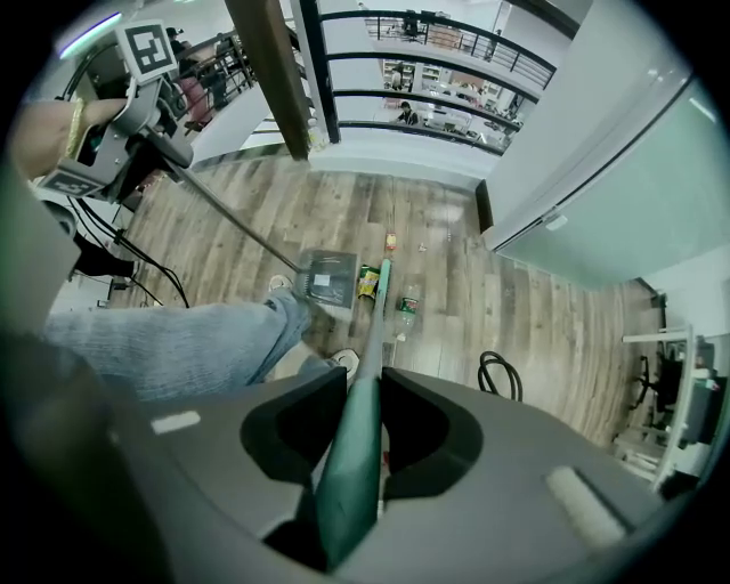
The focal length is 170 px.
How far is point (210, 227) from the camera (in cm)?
91.8
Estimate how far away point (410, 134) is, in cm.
89.2
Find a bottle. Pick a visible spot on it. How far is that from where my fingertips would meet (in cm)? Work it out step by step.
Where the fingertips would meet: at (354, 368), depth ~ 10.7 cm
Bottle: at (412, 292), depth ~ 78.8 cm
Forward = object depth - fingertip depth = 78.8 - 10.7 = 68.1 cm
Right of the fingertips ~ 22.8 cm
Down from the fingertips ~ -2.8 cm
Total distance = sqrt(forward**2 + right**2 + down**2) = sqrt(68.1**2 + 22.8**2 + (-2.8)**2) = 71.9 cm
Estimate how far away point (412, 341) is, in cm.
74.4
